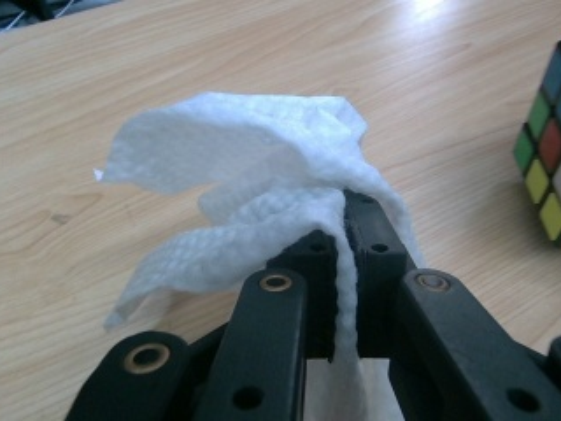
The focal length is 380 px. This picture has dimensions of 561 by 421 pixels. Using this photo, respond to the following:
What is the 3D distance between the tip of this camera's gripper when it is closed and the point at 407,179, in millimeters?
93

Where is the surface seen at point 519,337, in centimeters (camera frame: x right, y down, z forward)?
(9.2, 4.9, 14.1)

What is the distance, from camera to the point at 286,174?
0.355ft

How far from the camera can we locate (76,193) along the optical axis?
199 mm

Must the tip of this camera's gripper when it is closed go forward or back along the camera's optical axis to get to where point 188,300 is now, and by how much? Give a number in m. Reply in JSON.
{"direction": "forward", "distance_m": 0.047}

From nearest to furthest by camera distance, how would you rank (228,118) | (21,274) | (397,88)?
(228,118)
(21,274)
(397,88)

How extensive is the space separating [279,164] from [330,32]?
19.8 centimetres

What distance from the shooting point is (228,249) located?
10.2 cm

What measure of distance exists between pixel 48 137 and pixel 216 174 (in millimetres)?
142

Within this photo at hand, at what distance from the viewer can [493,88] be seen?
0.732 ft

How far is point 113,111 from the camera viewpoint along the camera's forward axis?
0.235 m

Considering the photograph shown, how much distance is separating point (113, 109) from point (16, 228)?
0.089 m

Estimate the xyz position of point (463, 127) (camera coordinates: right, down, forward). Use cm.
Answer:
(10.2, -4.6, 20.7)

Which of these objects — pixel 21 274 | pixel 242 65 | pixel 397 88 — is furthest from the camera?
pixel 242 65

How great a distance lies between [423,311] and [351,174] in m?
0.045

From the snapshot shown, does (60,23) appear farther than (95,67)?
Yes

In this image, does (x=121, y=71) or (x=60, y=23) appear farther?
(x=60, y=23)

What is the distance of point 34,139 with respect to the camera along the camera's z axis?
22.6cm

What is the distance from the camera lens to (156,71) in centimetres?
25.6

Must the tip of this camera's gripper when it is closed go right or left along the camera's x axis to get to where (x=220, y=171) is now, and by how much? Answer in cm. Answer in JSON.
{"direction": "left", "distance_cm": 3.6}

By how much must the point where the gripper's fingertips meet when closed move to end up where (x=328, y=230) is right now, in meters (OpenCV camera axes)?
(-0.003, -0.003, -0.026)

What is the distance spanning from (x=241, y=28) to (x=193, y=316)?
0.214 m

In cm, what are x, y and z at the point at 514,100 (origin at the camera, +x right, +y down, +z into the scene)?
(13.7, -6.4, 21.6)

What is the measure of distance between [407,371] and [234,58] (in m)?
0.237

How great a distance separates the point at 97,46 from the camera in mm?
279

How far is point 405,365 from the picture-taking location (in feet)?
0.230

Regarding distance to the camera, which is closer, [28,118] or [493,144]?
[493,144]
